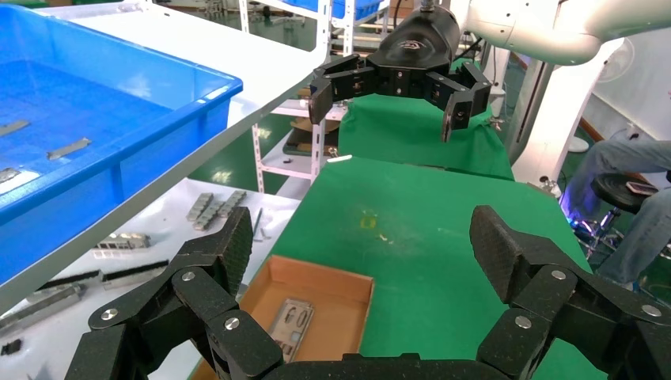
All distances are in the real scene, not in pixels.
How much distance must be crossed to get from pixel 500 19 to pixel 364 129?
91.8cm

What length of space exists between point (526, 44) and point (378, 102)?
2.971 ft

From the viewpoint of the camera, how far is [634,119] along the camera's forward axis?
2.646 meters

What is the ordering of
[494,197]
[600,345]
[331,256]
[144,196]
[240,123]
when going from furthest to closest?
1. [494,197]
2. [331,256]
3. [240,123]
4. [144,196]
5. [600,345]

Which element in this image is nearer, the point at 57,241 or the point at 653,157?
the point at 57,241

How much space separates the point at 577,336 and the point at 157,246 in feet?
2.849

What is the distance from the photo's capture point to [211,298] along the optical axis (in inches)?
3.88

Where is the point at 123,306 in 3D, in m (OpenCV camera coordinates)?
(-0.060, 0.032, 0.096)

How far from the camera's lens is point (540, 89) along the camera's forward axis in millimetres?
1660

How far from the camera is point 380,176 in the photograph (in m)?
0.898

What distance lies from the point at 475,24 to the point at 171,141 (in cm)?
46.8

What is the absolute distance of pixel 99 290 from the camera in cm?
70.1

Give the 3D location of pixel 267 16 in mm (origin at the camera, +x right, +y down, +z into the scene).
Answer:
(-1055, -2745, 5279)

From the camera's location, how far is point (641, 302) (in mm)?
96

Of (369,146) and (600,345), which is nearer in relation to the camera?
(600,345)

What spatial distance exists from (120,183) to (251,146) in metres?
2.381

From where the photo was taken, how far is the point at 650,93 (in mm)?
2521

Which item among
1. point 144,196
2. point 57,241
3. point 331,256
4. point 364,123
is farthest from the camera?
point 364,123

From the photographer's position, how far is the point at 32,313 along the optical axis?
2.081 ft

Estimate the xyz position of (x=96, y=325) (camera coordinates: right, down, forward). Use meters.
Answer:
(-0.063, 0.034, 0.089)

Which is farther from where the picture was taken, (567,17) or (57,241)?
(567,17)

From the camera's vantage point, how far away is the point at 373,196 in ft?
2.687

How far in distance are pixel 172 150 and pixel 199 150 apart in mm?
41
